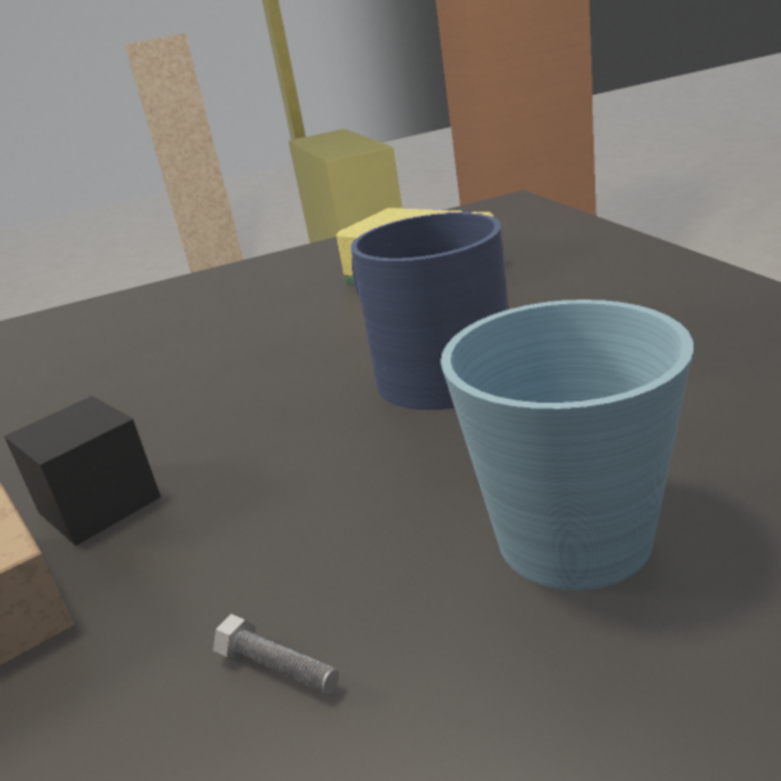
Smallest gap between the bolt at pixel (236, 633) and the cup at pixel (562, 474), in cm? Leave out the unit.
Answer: 7.2
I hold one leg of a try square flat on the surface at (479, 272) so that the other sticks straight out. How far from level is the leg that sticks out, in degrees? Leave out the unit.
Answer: 0
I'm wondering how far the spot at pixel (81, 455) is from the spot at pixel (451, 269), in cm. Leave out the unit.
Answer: 17.8
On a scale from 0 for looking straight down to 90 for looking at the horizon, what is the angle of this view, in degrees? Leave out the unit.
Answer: 63
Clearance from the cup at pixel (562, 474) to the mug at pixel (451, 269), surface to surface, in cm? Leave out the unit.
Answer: 7.5
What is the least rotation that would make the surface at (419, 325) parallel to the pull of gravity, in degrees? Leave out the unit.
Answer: 0
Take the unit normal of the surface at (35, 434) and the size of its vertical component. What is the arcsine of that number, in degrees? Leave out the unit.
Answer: 90
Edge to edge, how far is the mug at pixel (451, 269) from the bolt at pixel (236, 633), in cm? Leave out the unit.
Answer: 15.5
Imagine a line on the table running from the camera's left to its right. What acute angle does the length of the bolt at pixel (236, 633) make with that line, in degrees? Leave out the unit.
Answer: 34
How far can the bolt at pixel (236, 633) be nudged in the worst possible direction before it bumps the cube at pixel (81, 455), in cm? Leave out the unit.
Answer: 10.5
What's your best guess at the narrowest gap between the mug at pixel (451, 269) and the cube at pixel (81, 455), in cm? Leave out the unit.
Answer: 12.1
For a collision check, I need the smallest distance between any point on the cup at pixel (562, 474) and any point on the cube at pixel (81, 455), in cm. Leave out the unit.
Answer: 15.0
